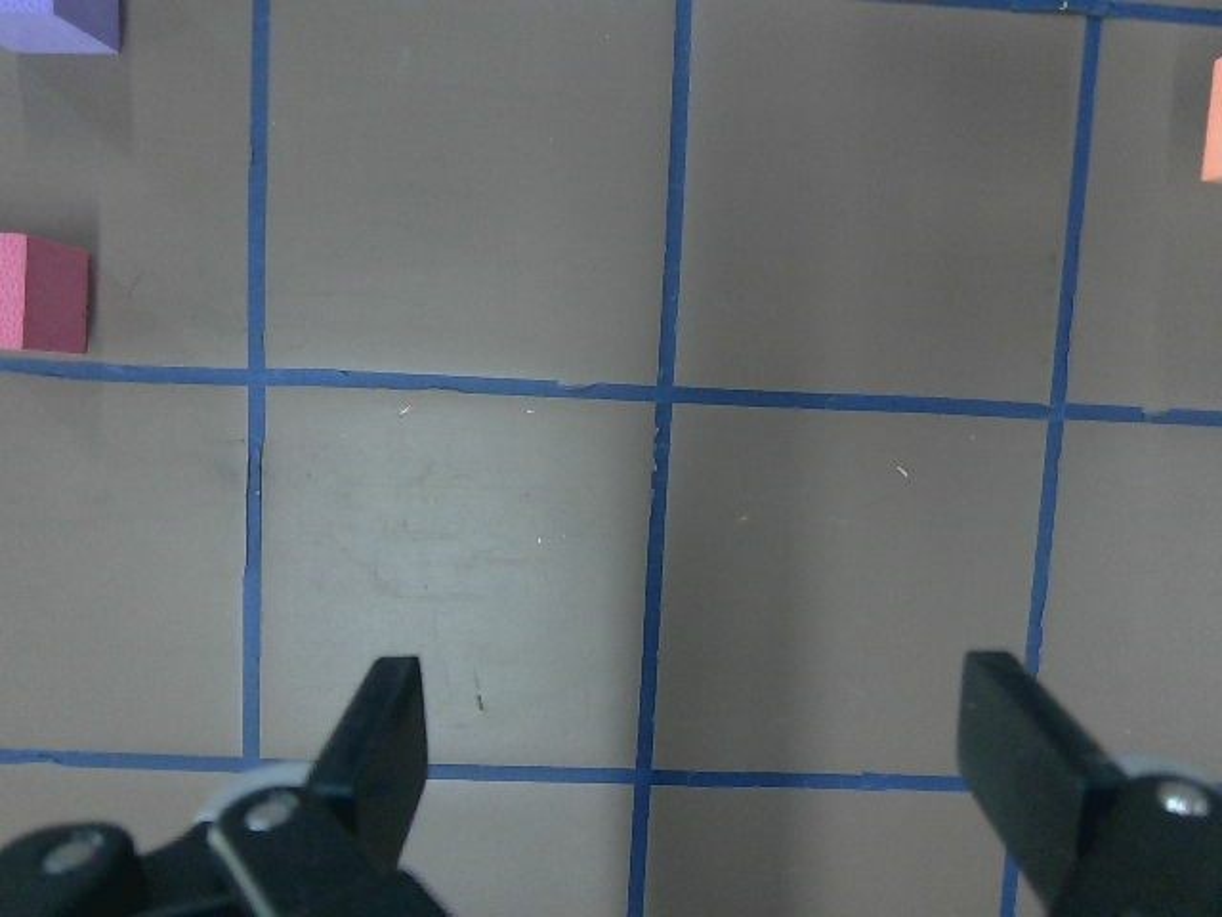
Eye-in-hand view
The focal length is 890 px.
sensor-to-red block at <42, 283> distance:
49.1 cm
